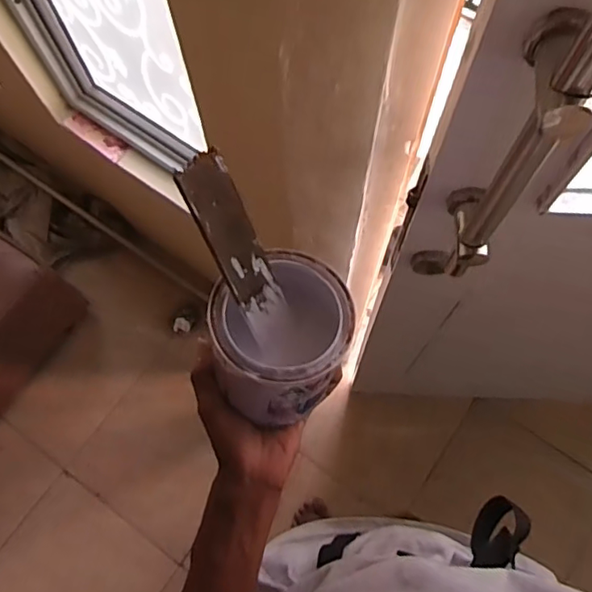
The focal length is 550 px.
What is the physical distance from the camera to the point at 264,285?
0.41 metres

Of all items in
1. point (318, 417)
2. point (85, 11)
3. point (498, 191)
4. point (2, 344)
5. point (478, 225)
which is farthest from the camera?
point (318, 417)

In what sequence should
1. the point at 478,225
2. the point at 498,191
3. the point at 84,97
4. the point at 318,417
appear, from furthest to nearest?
the point at 318,417
the point at 84,97
the point at 478,225
the point at 498,191

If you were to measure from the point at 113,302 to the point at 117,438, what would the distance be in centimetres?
42.5

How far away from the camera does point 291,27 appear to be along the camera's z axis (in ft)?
1.54

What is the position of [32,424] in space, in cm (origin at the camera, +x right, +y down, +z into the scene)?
(-76.3, 37.3, 159.5)

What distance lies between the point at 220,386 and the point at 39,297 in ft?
3.61

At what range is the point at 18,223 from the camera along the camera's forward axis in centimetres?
168.0

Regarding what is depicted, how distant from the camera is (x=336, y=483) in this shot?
58.69 inches

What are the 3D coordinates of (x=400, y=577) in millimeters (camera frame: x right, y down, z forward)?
(84, 227, 443)

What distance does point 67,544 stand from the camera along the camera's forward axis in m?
1.49

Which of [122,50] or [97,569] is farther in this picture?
[97,569]

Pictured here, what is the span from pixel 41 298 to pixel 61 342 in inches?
10.79

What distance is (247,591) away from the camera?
0.45 meters

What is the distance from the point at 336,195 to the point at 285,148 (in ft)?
0.35

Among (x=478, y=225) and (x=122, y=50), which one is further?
(x=122, y=50)

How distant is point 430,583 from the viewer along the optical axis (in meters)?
0.44

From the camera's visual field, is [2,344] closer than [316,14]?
No

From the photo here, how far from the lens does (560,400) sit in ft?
4.86

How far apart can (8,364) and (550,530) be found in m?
1.53

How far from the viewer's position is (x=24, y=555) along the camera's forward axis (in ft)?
4.85

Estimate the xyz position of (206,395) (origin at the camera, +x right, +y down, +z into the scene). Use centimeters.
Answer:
(-7.5, 8.4, 46.6)

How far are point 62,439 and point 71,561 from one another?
1.070 ft
